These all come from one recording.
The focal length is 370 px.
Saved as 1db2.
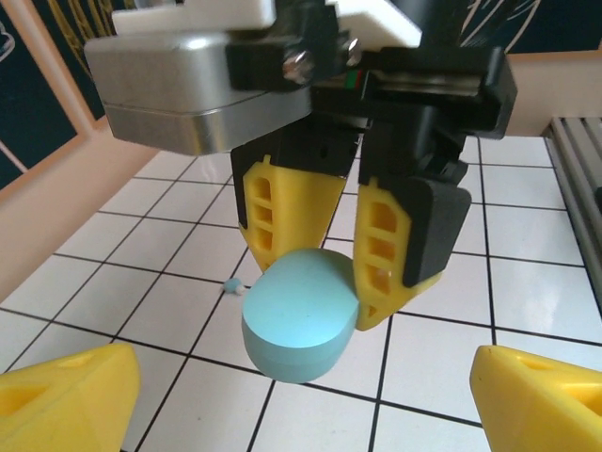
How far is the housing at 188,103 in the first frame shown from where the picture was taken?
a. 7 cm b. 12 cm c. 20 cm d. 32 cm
a.
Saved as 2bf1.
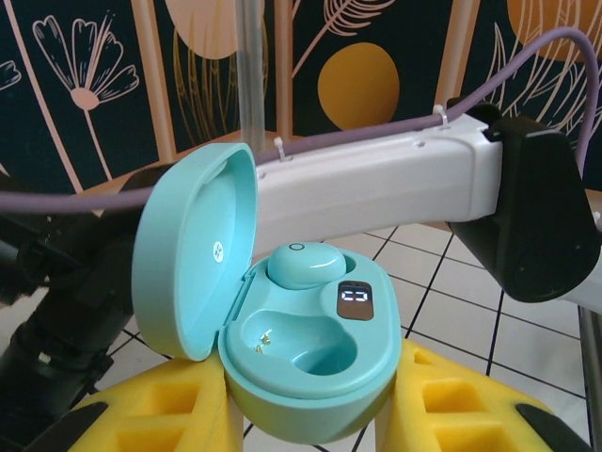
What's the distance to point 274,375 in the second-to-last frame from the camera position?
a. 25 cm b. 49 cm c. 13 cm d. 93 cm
c.
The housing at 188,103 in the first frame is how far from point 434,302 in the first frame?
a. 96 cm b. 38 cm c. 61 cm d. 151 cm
b.
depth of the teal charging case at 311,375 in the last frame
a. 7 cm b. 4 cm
a.
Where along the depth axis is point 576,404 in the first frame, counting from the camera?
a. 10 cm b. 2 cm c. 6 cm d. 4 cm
c.
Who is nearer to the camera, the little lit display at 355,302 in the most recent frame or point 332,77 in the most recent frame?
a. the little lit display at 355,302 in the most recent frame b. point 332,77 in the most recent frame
a.
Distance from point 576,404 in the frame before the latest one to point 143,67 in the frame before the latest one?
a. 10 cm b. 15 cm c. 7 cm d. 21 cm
a.
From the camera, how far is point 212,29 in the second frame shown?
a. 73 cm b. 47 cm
a.
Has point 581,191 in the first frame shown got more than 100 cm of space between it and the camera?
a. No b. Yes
a.
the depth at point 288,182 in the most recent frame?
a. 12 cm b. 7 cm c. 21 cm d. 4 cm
c.
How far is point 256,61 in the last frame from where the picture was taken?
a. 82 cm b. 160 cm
a.
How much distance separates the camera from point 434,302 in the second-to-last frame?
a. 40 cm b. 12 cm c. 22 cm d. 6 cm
a.
